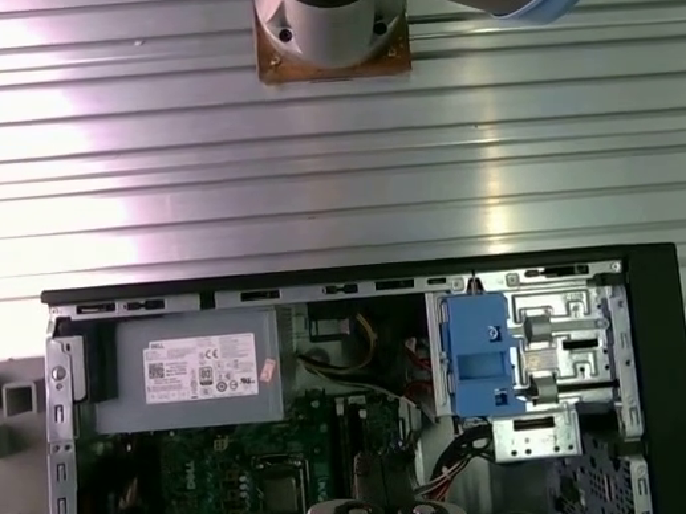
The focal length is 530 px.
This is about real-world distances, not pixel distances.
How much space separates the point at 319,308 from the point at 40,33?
1.470 feet

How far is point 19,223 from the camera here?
537 millimetres

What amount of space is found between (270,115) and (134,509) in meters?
0.383

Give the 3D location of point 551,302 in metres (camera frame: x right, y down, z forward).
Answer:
(0.146, 0.032, 0.365)

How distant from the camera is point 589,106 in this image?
1.812 feet

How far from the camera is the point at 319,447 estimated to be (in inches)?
19.48

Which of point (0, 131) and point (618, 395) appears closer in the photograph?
point (618, 395)

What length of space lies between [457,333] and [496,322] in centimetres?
2.8

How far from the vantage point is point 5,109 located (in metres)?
0.550

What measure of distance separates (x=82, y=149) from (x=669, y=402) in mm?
568

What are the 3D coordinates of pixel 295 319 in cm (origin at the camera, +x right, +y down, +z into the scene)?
(-4.6, 6.2, 51.3)

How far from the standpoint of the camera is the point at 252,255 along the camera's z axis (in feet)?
1.754

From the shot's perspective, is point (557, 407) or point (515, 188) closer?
point (557, 407)

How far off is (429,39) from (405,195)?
17.1cm

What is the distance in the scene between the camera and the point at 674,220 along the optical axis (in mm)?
539

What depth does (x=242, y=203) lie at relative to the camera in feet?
1.771

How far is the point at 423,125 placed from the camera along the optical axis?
550 mm

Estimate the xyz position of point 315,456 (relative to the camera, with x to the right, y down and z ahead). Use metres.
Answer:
(-0.026, 0.190, 0.494)

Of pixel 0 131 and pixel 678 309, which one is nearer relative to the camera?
pixel 678 309

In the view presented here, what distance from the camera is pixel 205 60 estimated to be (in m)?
0.555

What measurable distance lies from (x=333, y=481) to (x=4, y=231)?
41.5 cm
